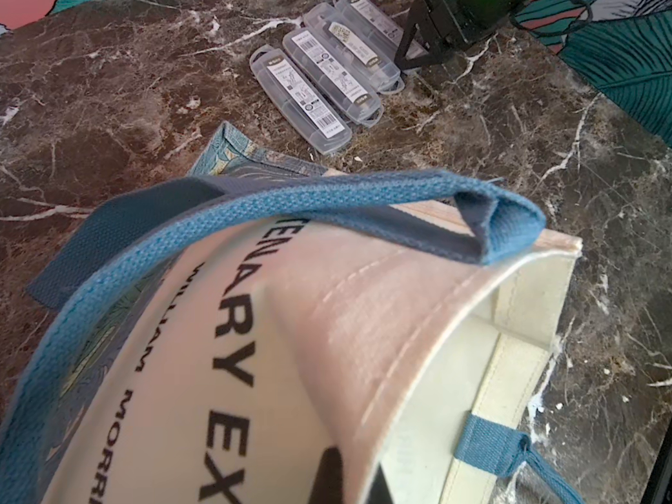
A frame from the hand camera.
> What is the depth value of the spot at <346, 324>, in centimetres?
That's 9 centimetres.
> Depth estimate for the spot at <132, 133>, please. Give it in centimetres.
42 centimetres.
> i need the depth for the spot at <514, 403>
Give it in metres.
That's 0.24 metres.
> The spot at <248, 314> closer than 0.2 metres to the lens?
yep
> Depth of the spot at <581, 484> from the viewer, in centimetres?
Maybe 37 centimetres.
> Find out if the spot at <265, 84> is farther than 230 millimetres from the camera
yep
